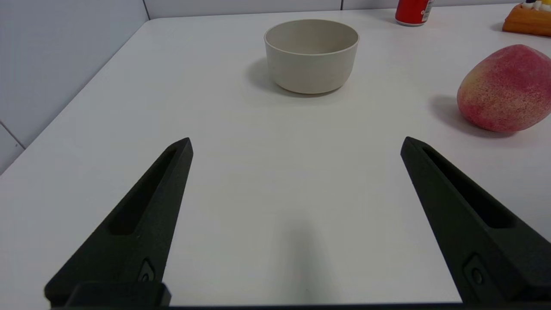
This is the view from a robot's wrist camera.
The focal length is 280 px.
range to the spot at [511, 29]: 18.0 in
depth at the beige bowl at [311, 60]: 11.2 in
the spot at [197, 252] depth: 7.4 in
